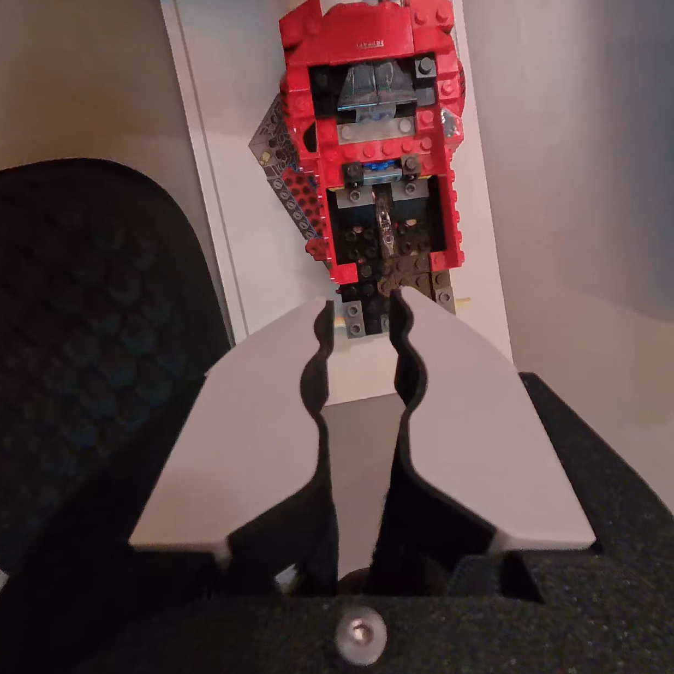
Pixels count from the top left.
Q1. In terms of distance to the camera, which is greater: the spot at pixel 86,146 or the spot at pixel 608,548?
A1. spot at pixel 86,146

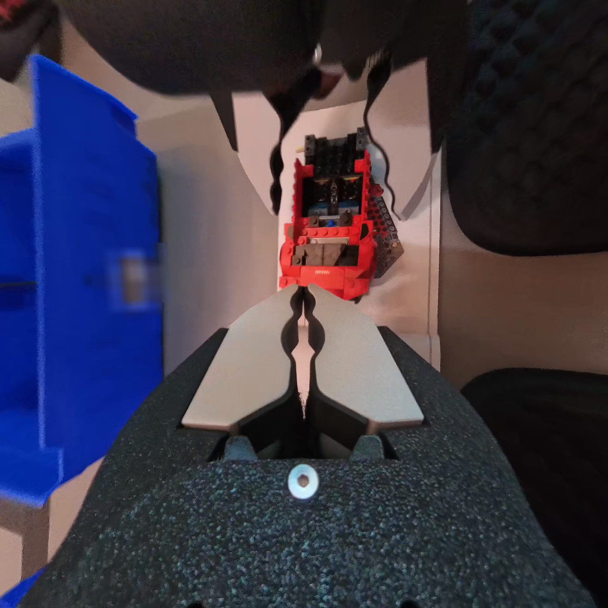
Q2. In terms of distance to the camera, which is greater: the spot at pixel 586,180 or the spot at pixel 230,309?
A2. spot at pixel 230,309

